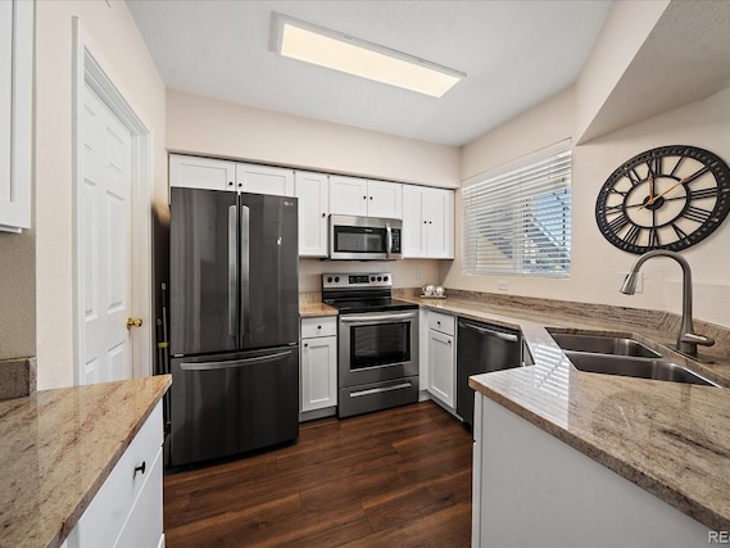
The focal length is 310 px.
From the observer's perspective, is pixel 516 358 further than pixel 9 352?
Yes

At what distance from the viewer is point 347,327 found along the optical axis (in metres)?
2.49

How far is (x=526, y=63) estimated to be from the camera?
6.25 feet

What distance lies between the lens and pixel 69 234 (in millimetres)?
1101

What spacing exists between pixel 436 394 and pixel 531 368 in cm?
173

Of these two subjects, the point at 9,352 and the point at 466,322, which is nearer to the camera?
the point at 9,352

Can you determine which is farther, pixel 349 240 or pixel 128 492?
pixel 349 240

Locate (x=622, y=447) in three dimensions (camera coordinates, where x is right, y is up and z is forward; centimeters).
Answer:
(50, -34, 57)

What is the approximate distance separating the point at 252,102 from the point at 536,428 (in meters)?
2.81

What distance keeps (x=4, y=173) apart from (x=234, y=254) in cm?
124

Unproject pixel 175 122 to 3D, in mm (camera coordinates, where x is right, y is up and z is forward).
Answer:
(-1400, 1126, 2352)

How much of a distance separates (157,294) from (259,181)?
1.15 metres

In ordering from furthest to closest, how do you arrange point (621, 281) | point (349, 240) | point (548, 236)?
point (349, 240) > point (548, 236) > point (621, 281)

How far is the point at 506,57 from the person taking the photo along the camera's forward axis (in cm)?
185

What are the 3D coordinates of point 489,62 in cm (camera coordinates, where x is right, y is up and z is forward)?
(80, 135, 190)

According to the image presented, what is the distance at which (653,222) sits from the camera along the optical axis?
1.67m

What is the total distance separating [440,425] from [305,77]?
8.99ft

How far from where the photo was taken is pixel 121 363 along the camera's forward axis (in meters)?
1.73

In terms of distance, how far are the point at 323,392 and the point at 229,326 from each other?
932 millimetres

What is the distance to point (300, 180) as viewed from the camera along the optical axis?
2717 millimetres

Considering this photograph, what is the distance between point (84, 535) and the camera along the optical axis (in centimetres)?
58

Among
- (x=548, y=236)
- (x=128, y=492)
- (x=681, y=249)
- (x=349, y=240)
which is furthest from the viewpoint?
(x=349, y=240)

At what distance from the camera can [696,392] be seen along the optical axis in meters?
0.80
